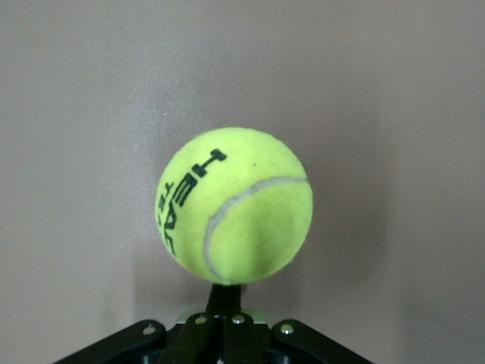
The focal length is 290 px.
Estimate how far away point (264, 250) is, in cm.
10.7
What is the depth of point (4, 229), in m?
0.148
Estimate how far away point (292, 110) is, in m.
0.155
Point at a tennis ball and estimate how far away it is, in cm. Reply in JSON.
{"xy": [235, 199], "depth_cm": 10.0}
